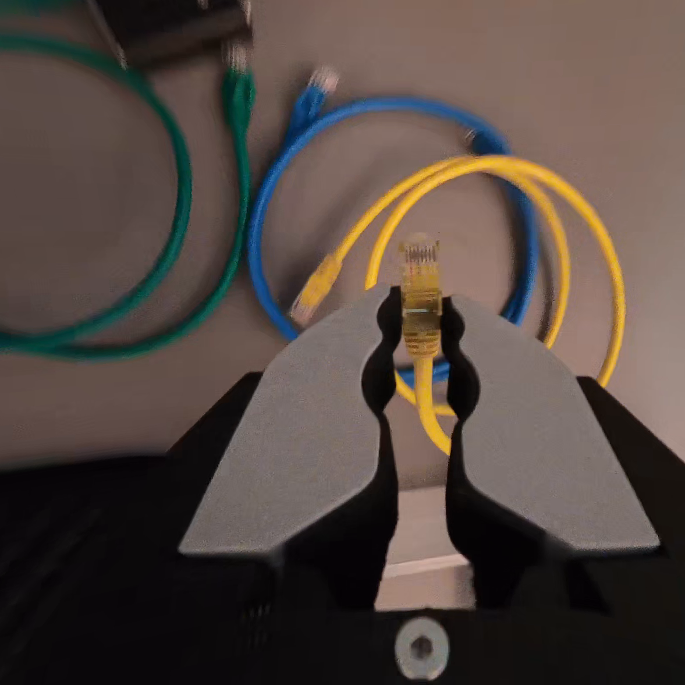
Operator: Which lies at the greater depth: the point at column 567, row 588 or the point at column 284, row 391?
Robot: The point at column 284, row 391
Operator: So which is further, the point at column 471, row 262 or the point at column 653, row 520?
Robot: The point at column 471, row 262
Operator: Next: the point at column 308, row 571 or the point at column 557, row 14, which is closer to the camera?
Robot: The point at column 308, row 571
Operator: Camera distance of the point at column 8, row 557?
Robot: 260 mm
